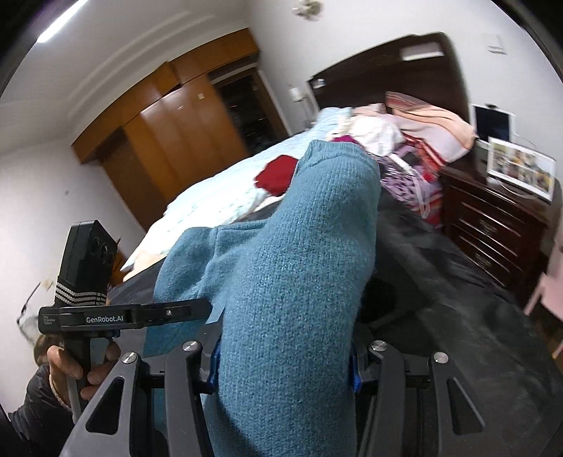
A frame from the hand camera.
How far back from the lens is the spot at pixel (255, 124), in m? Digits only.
3.78
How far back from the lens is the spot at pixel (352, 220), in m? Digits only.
0.11
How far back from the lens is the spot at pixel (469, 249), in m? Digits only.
0.68
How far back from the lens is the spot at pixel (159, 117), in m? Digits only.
2.36
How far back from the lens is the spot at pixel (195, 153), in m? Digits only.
2.80
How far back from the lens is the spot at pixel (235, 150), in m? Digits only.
2.97
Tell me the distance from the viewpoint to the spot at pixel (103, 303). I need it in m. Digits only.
0.17
